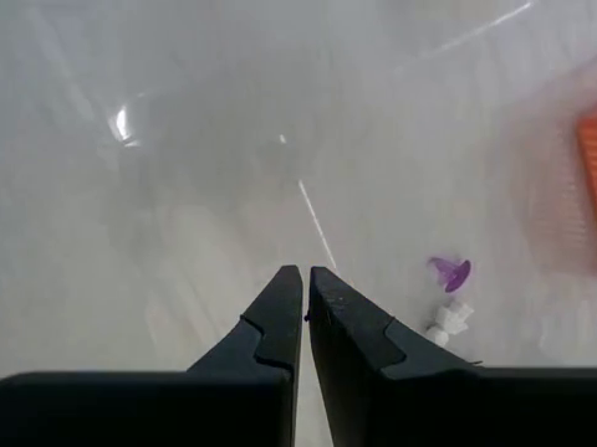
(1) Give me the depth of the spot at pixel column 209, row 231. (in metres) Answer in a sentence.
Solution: It's about 0.225 meters away.
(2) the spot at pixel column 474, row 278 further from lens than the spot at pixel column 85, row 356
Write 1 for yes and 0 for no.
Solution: 1
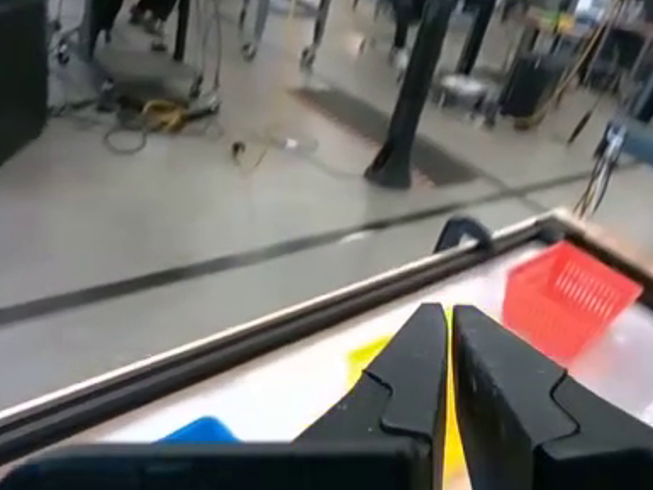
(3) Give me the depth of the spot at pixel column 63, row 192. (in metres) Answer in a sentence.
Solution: It's about 2.344 meters away.
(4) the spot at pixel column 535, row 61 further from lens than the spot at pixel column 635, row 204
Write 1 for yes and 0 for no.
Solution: 1
